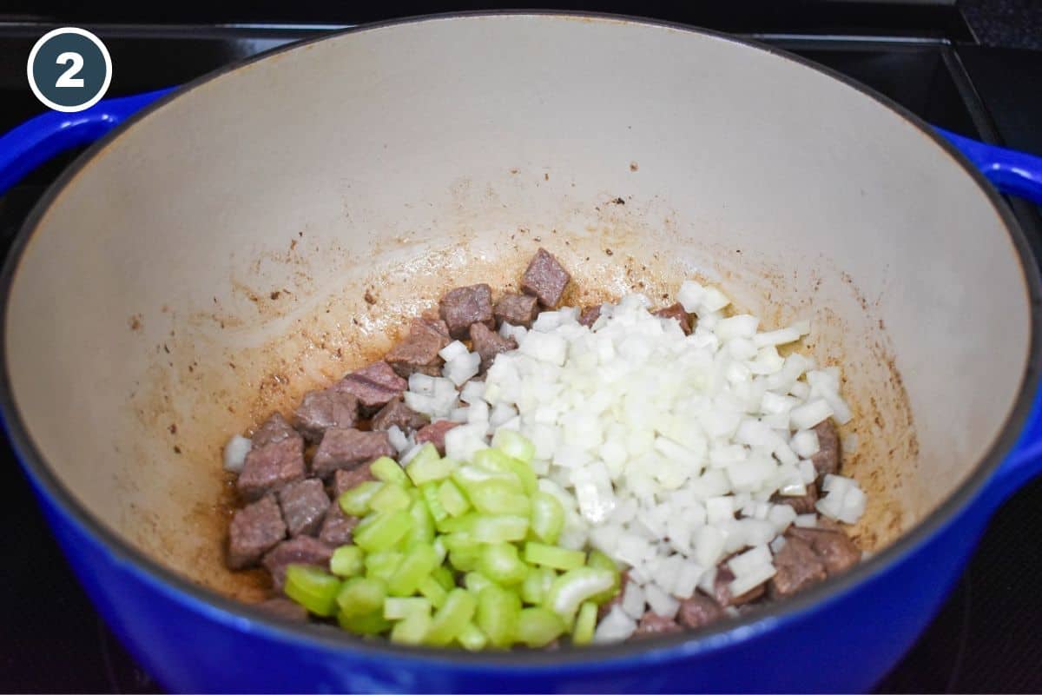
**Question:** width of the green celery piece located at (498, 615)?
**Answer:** 13 millimeters.

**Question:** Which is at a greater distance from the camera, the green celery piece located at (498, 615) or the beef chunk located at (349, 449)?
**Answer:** The beef chunk.

